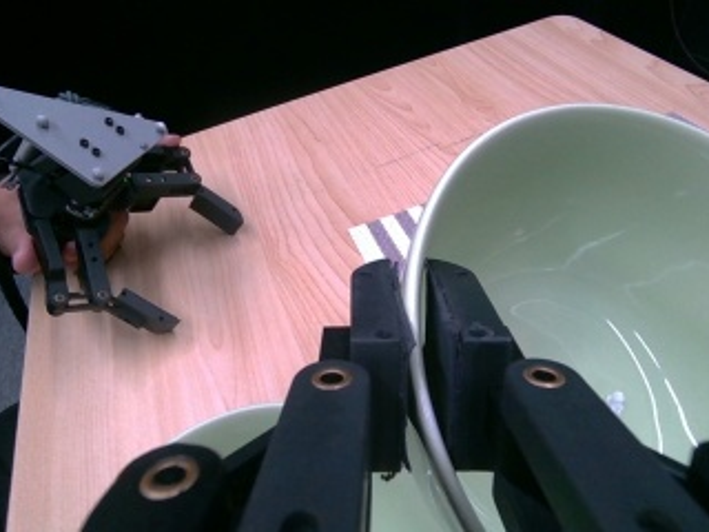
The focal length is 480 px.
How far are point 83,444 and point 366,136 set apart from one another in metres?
0.32

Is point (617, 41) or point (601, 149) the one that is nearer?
point (601, 149)

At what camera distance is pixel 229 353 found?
1.008ft

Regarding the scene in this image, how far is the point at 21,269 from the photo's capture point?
0.30 m

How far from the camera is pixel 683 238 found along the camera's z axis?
130mm

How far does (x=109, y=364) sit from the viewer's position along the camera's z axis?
0.32m

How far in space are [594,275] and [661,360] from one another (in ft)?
0.10

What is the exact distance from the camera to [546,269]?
5.98 inches

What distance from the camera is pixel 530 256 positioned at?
149mm

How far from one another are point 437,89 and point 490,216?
15.16 inches

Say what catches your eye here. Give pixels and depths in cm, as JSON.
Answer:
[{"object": "pale green bowl", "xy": [659, 291], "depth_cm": 14.1}]

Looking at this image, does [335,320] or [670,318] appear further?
[335,320]

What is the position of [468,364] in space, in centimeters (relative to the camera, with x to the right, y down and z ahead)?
(1.7, 1.4, 7.0)

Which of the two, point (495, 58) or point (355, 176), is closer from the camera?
point (355, 176)

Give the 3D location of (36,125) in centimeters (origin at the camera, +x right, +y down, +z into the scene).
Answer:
(-16.2, -7.2, 24.9)

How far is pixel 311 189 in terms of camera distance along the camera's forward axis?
0.41 m

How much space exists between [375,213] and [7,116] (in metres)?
0.23

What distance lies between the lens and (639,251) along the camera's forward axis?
0.462 ft
